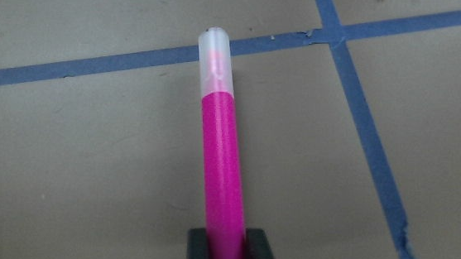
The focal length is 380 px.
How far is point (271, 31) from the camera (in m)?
0.22
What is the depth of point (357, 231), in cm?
17.5
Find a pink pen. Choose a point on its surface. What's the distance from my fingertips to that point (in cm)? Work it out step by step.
Where the fingertips would meet: pixel (226, 255), depth ≈ 16.0 cm
Pink pen: pixel (224, 212), depth ≈ 15.1 cm
Ahead = object depth - fingertip depth = 15.1 - 16.0 = -0.9 cm
Right of the fingertips ≈ -0.1 cm
Down from the fingertips ≈ -2.0 cm
Straight-line distance = √(ahead² + right² + down²) = √((-0.9)² + (-0.1)² + (-2.0)²) = 2.2 cm
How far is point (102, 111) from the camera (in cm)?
20.1
